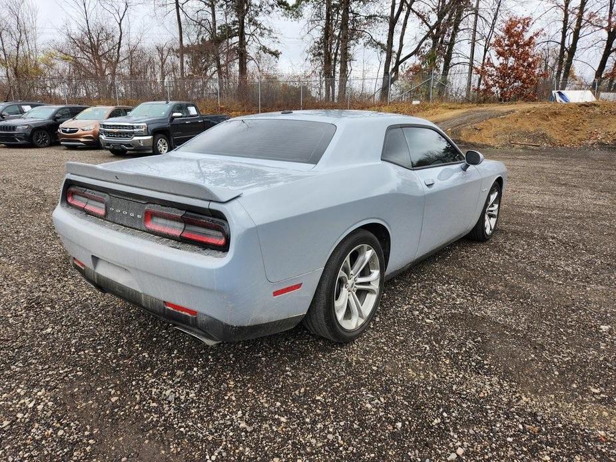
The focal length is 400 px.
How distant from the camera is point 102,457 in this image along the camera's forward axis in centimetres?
181

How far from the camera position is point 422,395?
2.24m

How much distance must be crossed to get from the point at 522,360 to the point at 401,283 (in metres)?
1.26

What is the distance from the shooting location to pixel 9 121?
44.2ft

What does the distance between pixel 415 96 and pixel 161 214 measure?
81.3 ft

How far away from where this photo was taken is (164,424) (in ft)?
6.58

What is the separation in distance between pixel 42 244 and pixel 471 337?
4446 millimetres

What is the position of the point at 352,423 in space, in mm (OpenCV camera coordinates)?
(225, 970, 2045)

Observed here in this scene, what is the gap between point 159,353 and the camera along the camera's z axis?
2562mm

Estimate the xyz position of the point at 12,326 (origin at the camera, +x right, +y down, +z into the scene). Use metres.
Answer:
(-2.07, 0.67, 2.83)

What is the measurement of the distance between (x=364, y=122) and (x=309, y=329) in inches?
65.1

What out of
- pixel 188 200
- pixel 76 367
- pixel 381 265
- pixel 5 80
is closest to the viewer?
pixel 188 200

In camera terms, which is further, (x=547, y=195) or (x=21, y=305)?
(x=547, y=195)

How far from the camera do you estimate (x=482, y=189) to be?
14.2ft

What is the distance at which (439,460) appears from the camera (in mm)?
1835

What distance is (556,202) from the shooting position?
277 inches

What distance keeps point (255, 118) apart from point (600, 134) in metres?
16.8

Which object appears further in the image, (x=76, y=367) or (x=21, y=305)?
(x=21, y=305)

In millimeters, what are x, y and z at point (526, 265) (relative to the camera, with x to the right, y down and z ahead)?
(2221, 349, 4117)

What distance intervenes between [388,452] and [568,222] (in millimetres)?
5225

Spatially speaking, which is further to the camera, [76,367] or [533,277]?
[533,277]

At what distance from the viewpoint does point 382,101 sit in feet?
80.4

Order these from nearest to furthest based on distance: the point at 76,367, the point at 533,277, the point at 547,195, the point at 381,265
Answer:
the point at 76,367 → the point at 381,265 → the point at 533,277 → the point at 547,195
